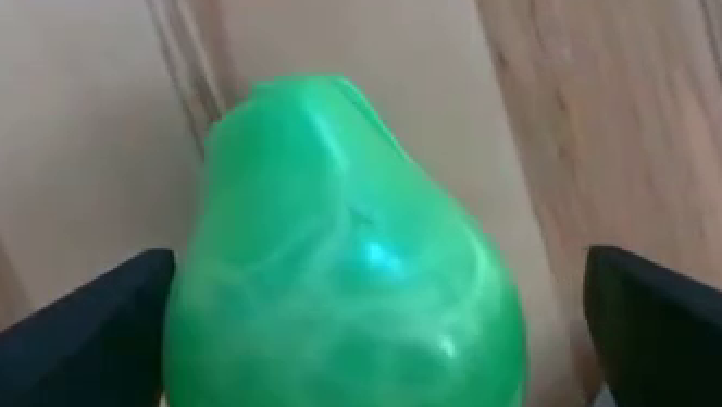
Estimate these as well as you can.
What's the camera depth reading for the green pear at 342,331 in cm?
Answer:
Approximately 8.1 centimetres
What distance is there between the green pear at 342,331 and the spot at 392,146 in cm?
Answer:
Approximately 3.0 centimetres
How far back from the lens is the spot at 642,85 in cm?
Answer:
Approximately 12.3 centimetres
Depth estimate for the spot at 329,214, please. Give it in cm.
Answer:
Approximately 8.6 centimetres
